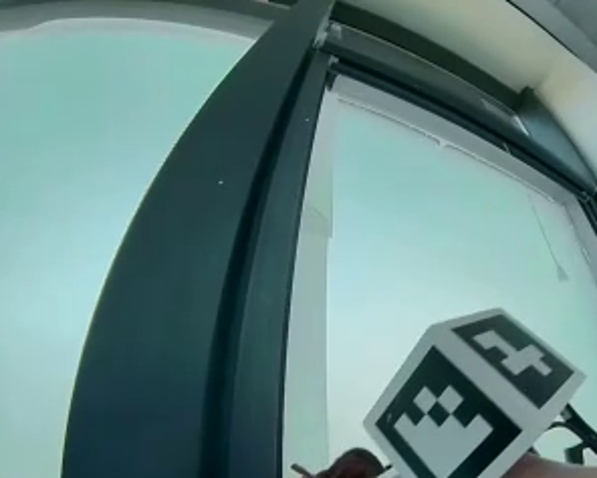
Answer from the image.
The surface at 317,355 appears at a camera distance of 30.3 centimeters.
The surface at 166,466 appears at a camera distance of 13.2 centimeters.
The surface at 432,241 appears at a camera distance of 46.9 centimeters.
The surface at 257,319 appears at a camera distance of 23.0 centimeters.
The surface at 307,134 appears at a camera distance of 40.3 centimeters.
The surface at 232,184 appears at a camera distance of 27.6 centimeters.
